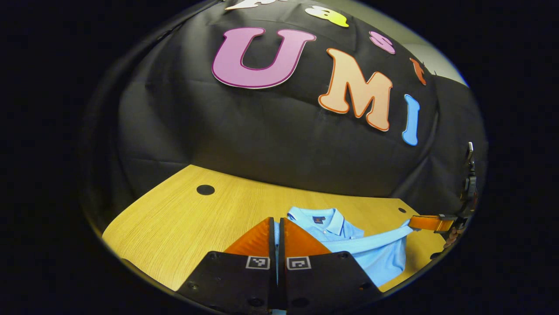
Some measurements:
the wooden table located at (x=183, y=218) or the surface at (x=358, y=200) in front: the wooden table located at (x=183, y=218)
the surface at (x=284, y=257) z-depth: 7.4 cm
the surface at (x=248, y=212) range from camera: 30.5 cm
the surface at (x=310, y=216) z distance from camera: 33.8 cm
deeper of the surface at (x=192, y=210) and the surface at (x=187, y=110): the surface at (x=187, y=110)
estimated depth of the surface at (x=342, y=86): 35.0 cm
